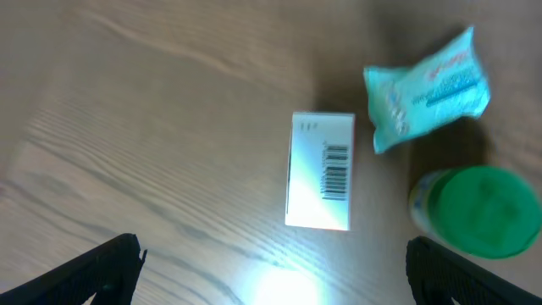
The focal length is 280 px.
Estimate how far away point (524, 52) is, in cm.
27.3
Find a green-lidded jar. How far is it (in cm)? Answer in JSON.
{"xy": [475, 203], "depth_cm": 19.6}
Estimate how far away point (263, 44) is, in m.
0.334
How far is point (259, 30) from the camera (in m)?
0.337
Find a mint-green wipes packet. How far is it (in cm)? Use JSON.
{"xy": [429, 93], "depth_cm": 25.1}
